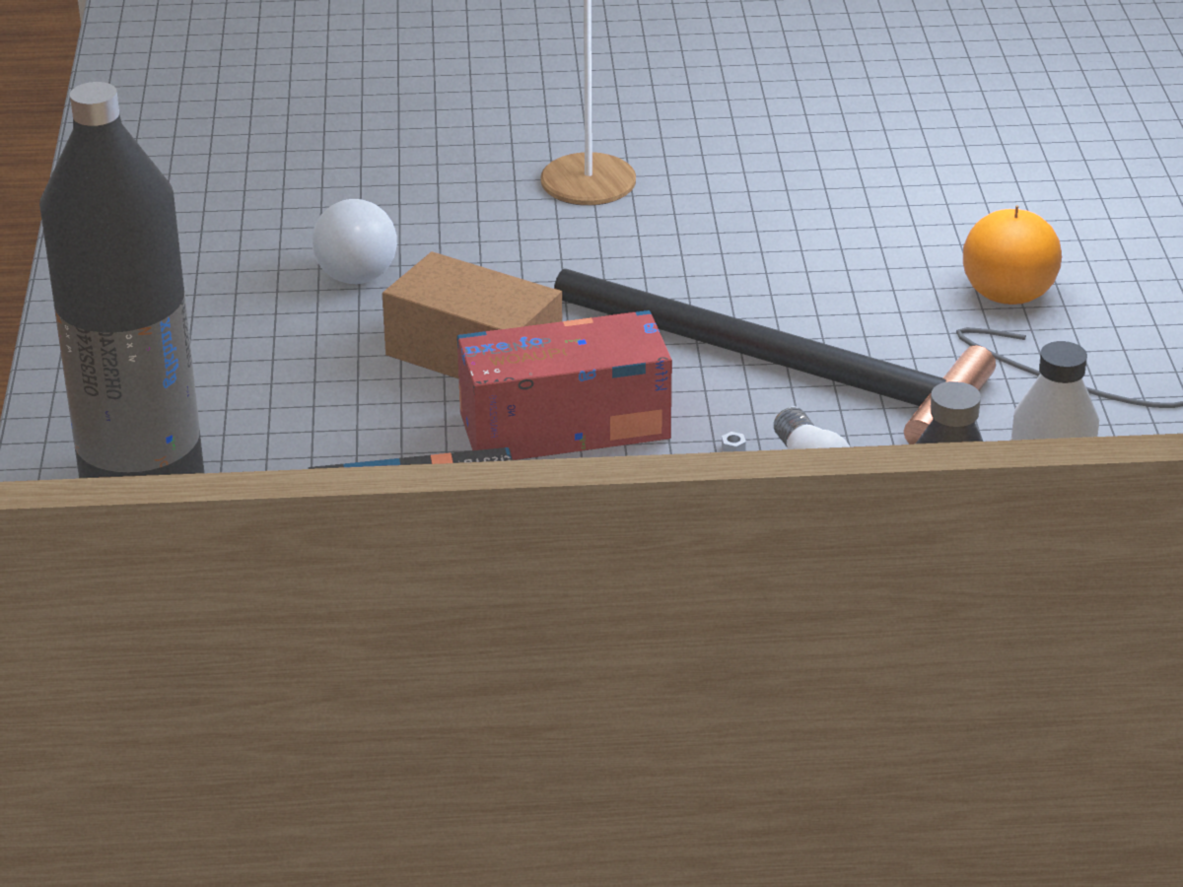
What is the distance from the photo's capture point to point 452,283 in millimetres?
2013

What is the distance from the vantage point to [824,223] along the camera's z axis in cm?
219.3

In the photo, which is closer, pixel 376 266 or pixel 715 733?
pixel 715 733

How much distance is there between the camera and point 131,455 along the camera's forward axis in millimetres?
1840

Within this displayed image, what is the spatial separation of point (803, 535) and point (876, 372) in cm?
82.3

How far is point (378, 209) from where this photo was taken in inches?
82.58

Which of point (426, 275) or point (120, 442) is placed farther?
point (426, 275)

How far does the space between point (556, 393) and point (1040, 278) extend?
0.411 m

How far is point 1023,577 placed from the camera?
3.894 feet

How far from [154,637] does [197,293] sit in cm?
96.5

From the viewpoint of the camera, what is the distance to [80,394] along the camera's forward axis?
1822 millimetres

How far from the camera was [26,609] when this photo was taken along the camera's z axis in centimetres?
116.2

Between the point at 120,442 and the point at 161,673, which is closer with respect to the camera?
the point at 161,673

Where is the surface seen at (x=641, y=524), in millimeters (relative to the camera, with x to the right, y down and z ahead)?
(22, 35, 1157)

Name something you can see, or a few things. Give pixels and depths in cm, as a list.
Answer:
- hammer (780, 345): 200.6 cm

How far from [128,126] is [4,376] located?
0.846 m

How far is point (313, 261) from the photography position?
7.050 feet

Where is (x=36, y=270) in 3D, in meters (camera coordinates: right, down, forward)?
(-0.443, -0.138, 2.140)
